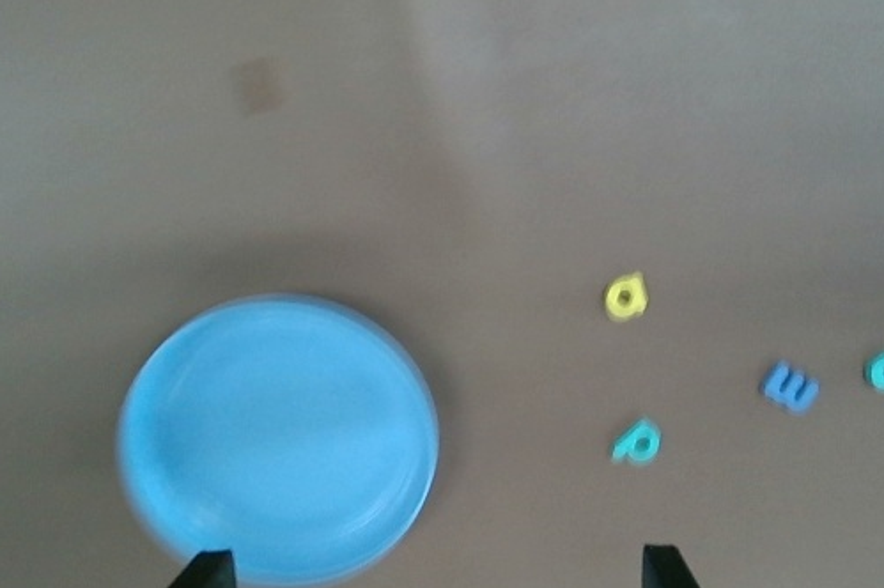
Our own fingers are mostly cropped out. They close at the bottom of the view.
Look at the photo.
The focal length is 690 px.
**Question:** Is the blue plate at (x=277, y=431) positioned less than 700 millimetres from the arm's fingertips? (Y/N)
**Answer:** Y.

